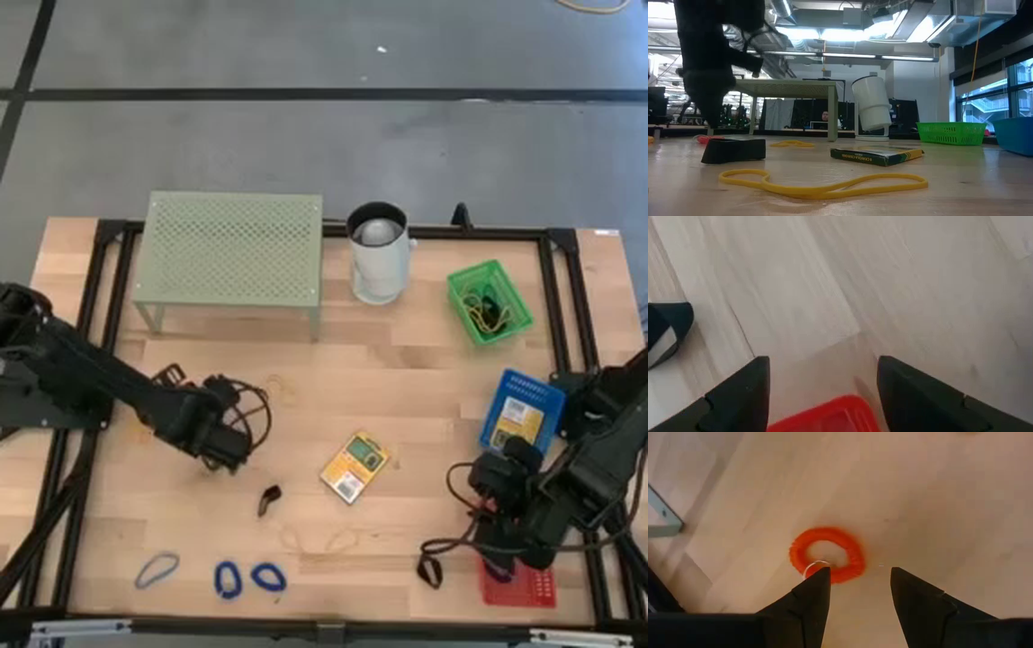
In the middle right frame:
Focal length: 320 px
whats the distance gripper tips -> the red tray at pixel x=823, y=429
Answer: 9 cm in a straight line.
